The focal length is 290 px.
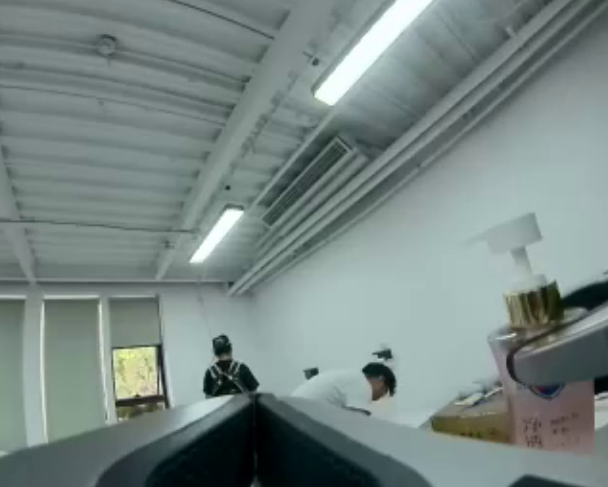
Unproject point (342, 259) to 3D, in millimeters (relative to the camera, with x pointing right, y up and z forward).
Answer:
(424, -177, 3216)

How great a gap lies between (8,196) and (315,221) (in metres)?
2.79

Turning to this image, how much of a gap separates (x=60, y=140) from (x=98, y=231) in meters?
1.27

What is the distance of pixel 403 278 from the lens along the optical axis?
266.9 centimetres

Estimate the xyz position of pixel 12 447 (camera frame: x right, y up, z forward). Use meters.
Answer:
(-3.111, -2.309, 1.754)

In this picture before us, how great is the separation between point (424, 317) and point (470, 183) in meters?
1.19

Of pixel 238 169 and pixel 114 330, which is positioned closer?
pixel 238 169

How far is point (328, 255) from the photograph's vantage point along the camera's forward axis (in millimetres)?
3367

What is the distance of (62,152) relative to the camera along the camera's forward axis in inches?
62.27

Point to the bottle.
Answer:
(553, 418)

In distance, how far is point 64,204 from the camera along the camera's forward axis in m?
2.01

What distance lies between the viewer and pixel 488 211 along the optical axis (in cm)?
215.8

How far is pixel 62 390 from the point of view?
2.44m

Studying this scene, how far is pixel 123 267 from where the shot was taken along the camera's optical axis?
331.2 centimetres

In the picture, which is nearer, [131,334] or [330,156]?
[330,156]

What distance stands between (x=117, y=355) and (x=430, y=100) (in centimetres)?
444.9

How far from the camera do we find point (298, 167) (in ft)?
8.69
